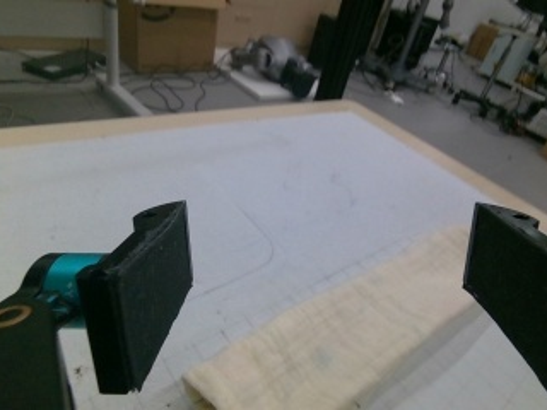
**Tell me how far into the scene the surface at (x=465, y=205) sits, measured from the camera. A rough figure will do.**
45 cm

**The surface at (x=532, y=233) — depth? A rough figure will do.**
8 cm

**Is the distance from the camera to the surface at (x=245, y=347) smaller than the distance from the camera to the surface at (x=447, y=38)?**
Yep

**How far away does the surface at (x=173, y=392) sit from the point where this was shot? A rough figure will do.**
20 cm

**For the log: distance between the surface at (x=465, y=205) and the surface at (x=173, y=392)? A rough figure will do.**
40 cm

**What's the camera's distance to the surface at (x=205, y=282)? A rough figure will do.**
27 cm

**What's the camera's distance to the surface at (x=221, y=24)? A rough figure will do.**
271 cm

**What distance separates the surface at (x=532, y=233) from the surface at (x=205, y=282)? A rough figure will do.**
22 cm

